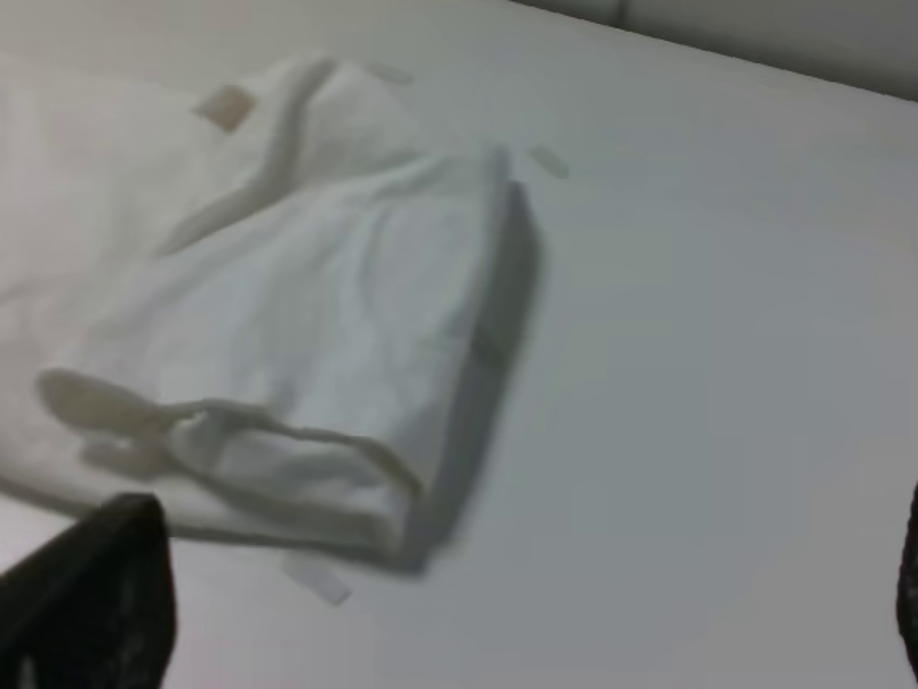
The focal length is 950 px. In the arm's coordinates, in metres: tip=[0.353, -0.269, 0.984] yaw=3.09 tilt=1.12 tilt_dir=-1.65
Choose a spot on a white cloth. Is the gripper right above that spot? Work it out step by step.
White cloth: pixel (244, 289)
Where the gripper would land: below the image
Error right in the image ≈ -0.099 m
Error up in the image ≈ 0.216 m
Image right, in the arm's axes = (cos(yaw), sin(yaw)) = (cos(3.09), sin(3.09)) = (-0.999, 0.052)
Image up, in the arm's axes = (-sin(yaw), cos(yaw)) = (-0.052, -0.999)
Move = error right * image right + error up * image up = -0.099 * (-0.999, 0.052) + 0.216 * (-0.052, -0.999) = (0.088, -0.221) m
Target = tip + move = (0.353, -0.269) + (0.088, -0.221) = (0.441, -0.490) m
Distance to move = sqrt(0.088^2 + (-0.221)^2) = 0.238 m
Lined up (within 0.02 m)? 0.238 >= 0.02, so no
